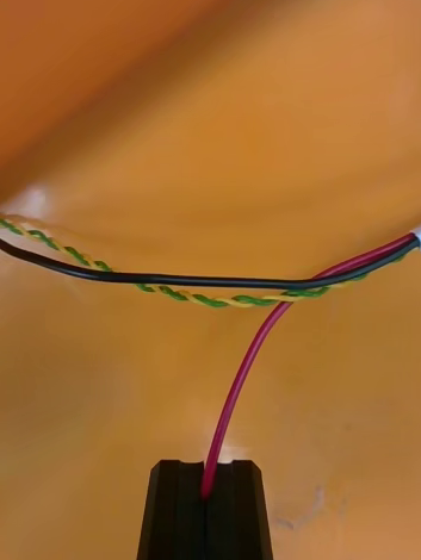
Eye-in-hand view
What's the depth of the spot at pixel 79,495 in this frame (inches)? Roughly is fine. 6 in
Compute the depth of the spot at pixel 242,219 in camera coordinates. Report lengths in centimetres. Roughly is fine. 12 cm
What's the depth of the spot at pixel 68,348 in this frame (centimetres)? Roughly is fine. 13 cm
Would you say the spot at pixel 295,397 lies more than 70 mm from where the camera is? yep
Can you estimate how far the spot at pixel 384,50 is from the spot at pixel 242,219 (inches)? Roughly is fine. 2 in
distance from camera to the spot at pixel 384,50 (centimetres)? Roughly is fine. 10 cm
